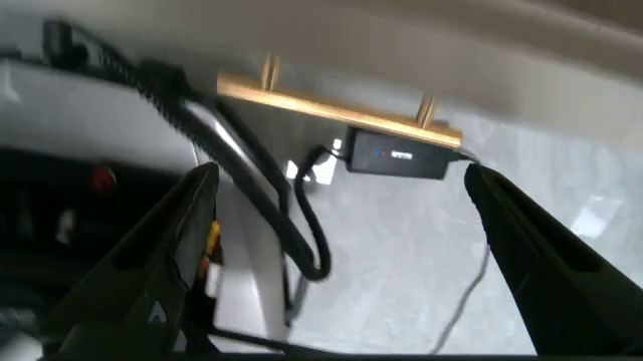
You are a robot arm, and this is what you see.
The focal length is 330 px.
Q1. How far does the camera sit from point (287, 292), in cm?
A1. About 54.7 centimeters.

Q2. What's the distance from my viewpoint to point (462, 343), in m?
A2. Roughly 0.994 meters from the viewpoint.

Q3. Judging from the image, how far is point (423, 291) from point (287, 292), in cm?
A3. Looks like 48.5 centimeters.

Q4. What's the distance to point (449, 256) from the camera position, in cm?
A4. The camera is 82.6 centimeters from point (449, 256).

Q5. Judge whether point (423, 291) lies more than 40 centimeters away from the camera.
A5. yep

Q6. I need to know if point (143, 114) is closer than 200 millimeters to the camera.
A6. nope

